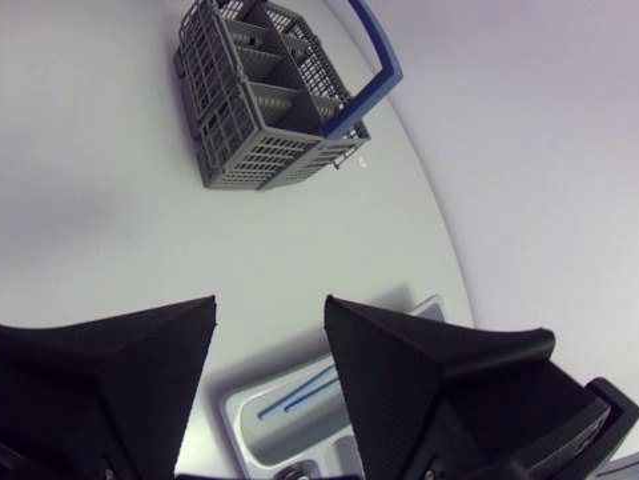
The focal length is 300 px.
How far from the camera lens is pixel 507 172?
0.580m

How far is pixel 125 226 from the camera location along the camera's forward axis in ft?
0.748

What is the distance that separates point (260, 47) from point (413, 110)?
1.718ft

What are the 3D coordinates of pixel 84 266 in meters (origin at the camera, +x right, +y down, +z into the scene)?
(-0.190, 0.024, 0.193)

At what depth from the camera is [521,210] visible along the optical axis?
574 mm

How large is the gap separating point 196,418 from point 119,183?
227mm

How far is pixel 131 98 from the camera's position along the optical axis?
0.852 feet

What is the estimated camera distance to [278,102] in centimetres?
27.0

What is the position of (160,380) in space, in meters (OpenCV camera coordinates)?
(-0.042, 0.040, 0.069)

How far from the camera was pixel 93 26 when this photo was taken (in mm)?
237

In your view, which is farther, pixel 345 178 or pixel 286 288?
pixel 345 178

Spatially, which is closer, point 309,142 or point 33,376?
point 33,376

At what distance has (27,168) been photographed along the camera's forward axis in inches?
6.63

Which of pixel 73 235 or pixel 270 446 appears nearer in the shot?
pixel 73 235

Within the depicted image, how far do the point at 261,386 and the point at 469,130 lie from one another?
2.216 feet

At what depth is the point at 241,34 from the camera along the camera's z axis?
0.272m

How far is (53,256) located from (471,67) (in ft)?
2.692

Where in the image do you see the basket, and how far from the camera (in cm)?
(273,92), 25.7 cm
